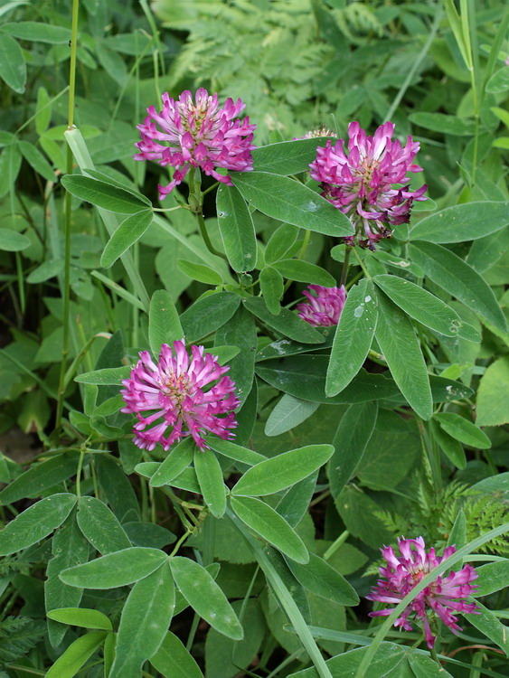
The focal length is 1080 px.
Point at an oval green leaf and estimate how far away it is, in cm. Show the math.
Position in the image: (403, 356)
Edges: (380, 292), (428, 419)
Size in pixels = √((428 - 380)² + (419 - 292)²) = 136 px
True size ≈ 3.8 cm
Depth = focal length · true size / size in pixels = 1080 · 3.8 / 136 = 30.2 cm
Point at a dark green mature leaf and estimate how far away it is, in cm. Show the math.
Position in the image: (314, 381)
Edges: (256, 368), (397, 393)
Size in pixels = √((397 - 256)² + (393 - 368)²) = 143 px
True size ≈ 4.3 cm
Depth = focal length · true size / size in pixels = 1080 · 4.3 / 143 = 32.5 cm
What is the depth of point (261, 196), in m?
0.308
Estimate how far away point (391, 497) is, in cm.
40.0
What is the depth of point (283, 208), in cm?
30.4
